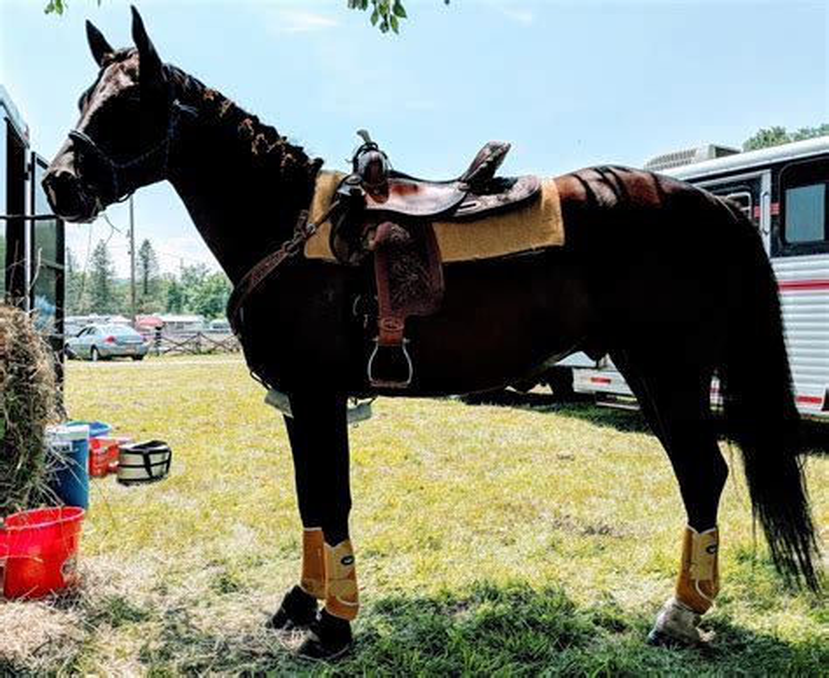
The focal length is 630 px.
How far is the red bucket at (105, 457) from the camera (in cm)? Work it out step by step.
Edge pixels: (103, 436), (103, 477)
True size ≈ 33.4 cm
Apparent size = 477 − 436 = 41 px
Distance from the camera = focal length × true size / apparent size = 630 × 33.4 / 41 = 513.2 cm
